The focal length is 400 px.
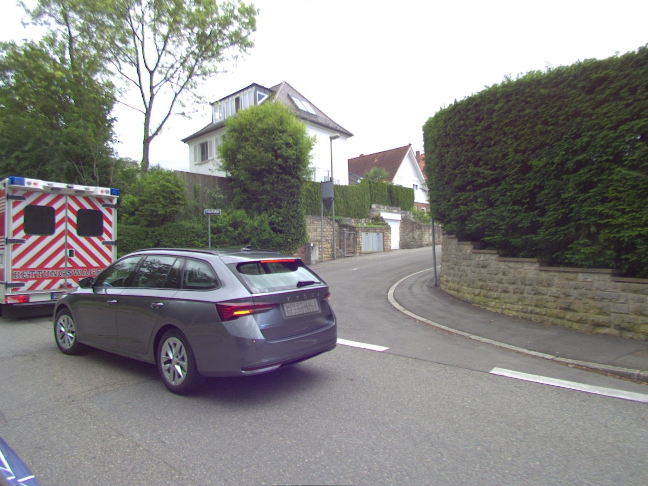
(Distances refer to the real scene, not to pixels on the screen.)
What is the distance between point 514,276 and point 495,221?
1.12m

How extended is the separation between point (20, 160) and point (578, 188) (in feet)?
78.8

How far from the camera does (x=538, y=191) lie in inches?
283

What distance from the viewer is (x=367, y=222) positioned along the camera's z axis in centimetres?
2710

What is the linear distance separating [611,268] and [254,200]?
15832 millimetres

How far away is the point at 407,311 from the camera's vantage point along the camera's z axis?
8986mm

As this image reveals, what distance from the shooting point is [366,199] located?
90.4ft

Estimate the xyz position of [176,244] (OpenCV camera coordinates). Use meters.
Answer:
(-6.19, 0.05, 16.75)

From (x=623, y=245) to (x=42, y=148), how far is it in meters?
23.1

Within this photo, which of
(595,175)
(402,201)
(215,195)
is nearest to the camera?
(595,175)

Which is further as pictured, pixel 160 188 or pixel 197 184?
pixel 197 184

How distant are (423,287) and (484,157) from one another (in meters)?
4.40

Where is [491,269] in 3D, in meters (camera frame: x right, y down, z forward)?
(3.42, 0.52, 8.35)

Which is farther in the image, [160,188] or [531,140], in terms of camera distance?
[160,188]

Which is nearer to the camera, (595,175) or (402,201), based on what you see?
(595,175)

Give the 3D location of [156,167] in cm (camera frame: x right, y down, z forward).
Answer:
(-804, -349, 1910)

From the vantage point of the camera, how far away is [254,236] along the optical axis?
18.2 metres

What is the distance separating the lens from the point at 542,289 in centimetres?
720

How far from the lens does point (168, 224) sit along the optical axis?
16.7 metres

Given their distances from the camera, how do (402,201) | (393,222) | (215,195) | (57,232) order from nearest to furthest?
(57,232) < (215,195) < (393,222) < (402,201)

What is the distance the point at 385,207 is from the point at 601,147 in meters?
24.0

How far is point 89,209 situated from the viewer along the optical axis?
911 cm

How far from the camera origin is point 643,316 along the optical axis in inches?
229
